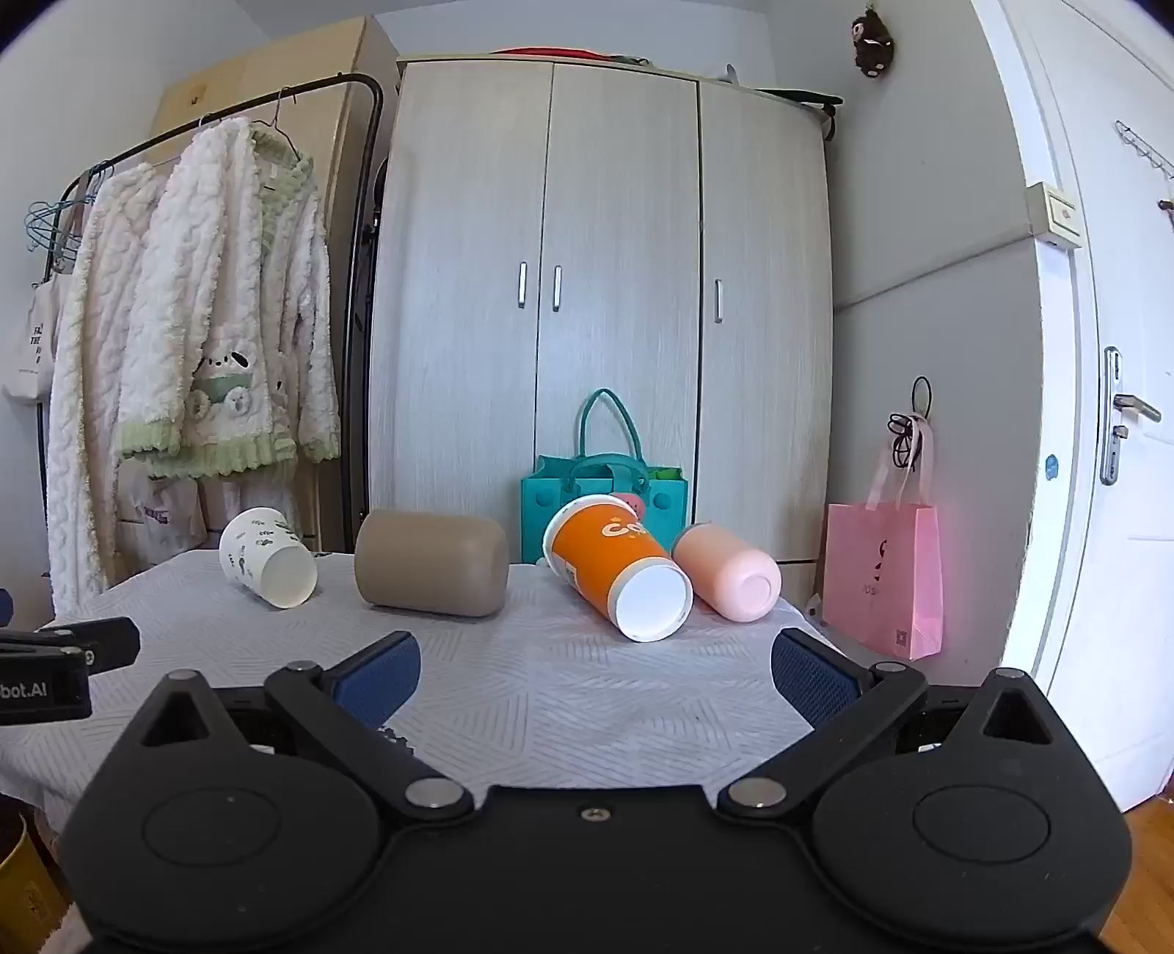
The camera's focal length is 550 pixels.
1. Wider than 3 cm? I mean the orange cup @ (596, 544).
Yes.
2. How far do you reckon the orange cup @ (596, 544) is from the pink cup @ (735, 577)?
10.7 cm.
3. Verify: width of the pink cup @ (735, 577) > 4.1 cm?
Yes.
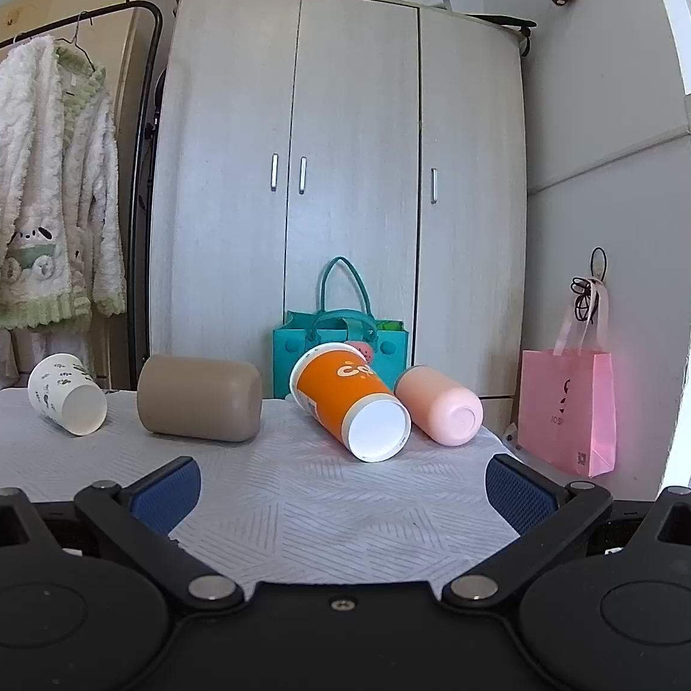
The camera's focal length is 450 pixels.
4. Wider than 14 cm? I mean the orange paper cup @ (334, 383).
No.
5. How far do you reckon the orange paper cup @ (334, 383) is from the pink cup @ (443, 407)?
10.3 cm.
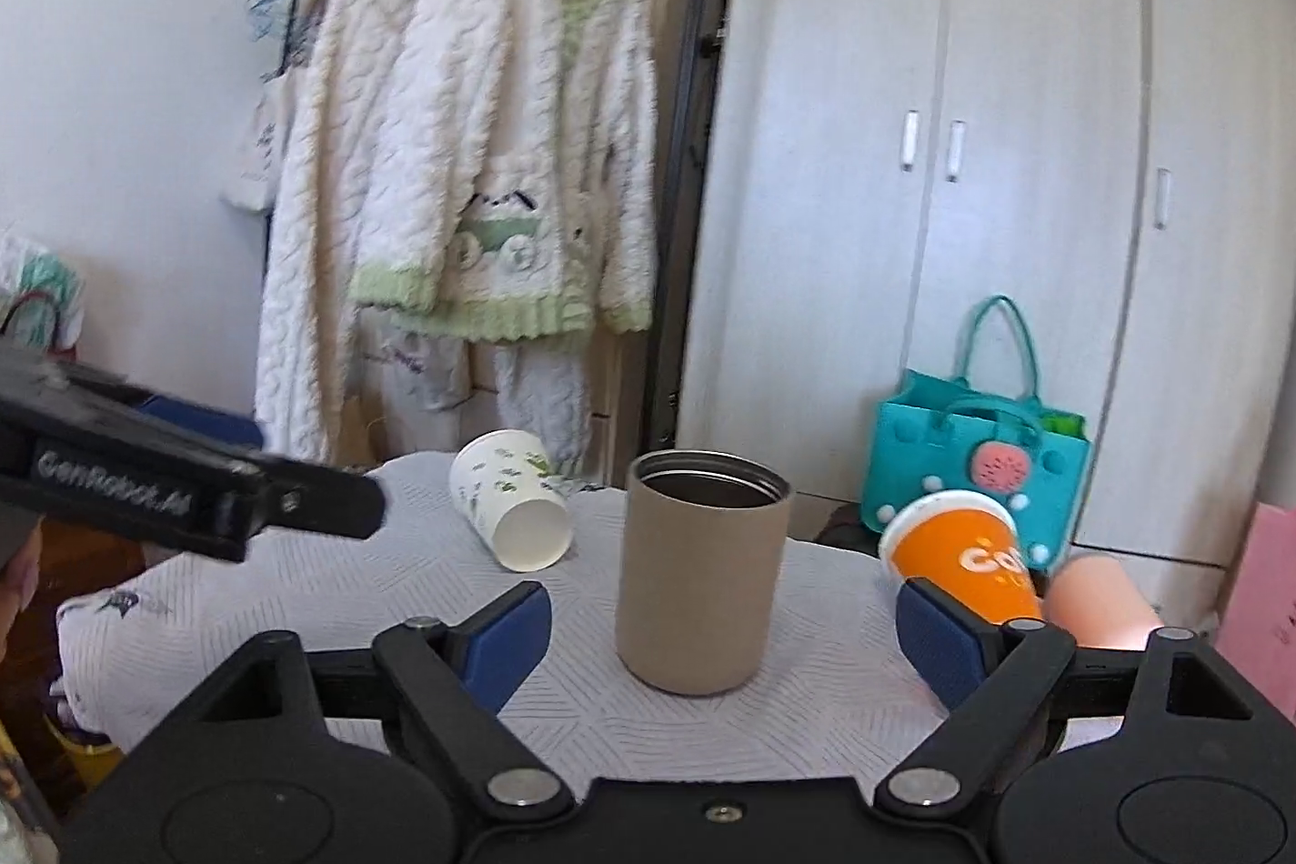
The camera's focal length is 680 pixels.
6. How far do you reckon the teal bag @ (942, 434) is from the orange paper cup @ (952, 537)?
50.8 cm.
